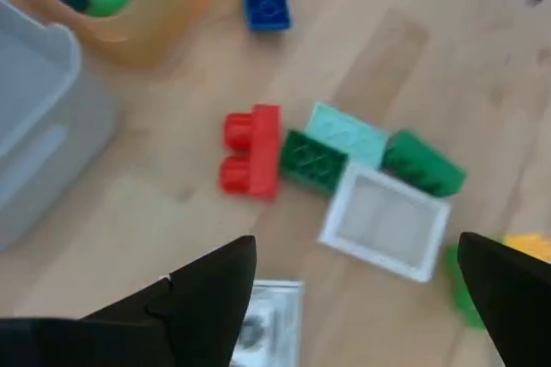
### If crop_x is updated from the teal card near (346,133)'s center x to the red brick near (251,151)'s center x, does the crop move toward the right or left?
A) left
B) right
A

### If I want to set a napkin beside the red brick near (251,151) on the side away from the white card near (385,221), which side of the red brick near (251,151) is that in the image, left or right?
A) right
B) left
B

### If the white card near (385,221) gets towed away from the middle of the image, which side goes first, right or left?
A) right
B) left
A

